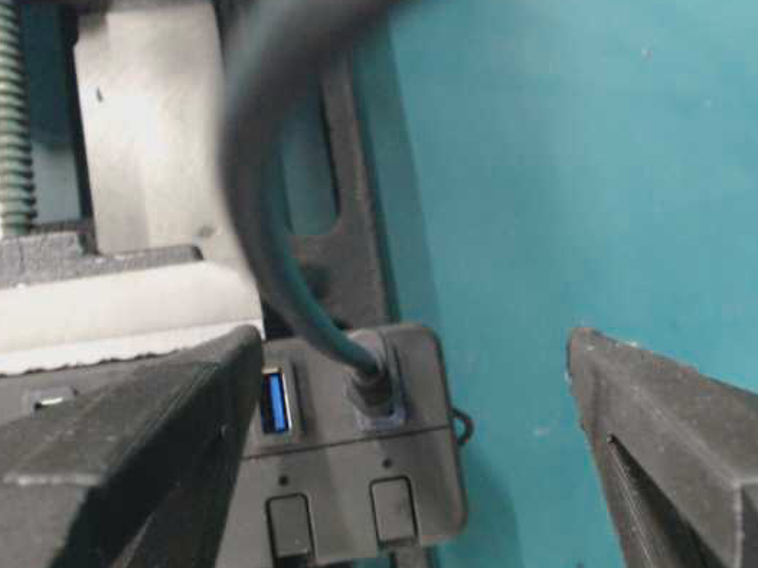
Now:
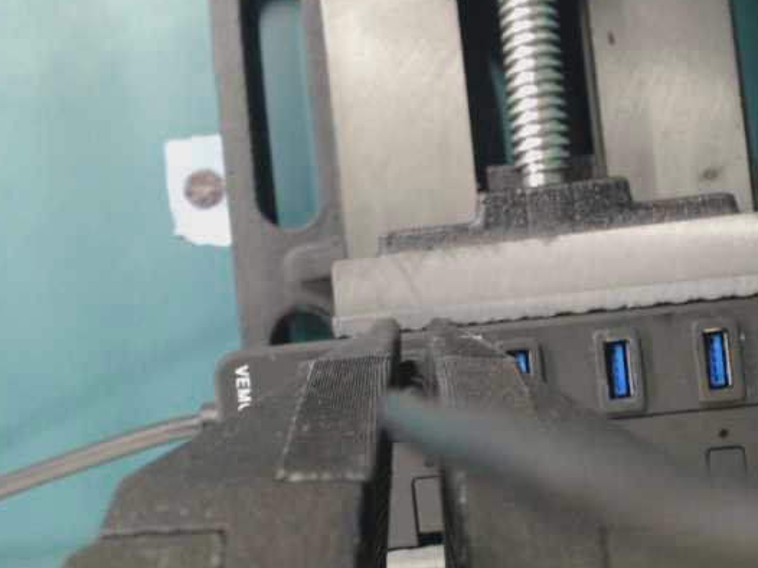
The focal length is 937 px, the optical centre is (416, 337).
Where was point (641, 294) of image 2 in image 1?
[85, 352]
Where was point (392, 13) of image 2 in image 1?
out of view
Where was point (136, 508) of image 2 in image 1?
out of view
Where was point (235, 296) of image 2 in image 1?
out of view
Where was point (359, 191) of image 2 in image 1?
out of view
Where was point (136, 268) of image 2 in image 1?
out of view
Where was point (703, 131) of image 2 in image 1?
[198, 189]
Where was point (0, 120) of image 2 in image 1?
out of view
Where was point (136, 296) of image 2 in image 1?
out of view
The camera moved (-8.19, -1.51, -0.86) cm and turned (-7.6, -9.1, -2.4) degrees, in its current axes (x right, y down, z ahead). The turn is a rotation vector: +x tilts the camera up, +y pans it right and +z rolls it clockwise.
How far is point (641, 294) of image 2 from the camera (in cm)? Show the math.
In image 1: (85, 352)
Lens distortion: small
Without the rotation = (85, 352) rotated by (7.6, 9.1, 2.4) degrees = (245, 219)
Disparity in x = 245 − 641 = -396 px
Pixels from centre = 245 − 416 = -171 px
Depth = (focal length × move right − pixels from centre × move ahead) / disparity = (937 × (-8.19) − (-171) × (-0.86)) / (-396) = (-7674.03 − 147.06) / (-396) = -7821.09 / (-396) = 19.8 cm
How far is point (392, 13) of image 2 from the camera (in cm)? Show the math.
In image 1: out of view, so can't triangulate
Depth ≈ 22.4 cm
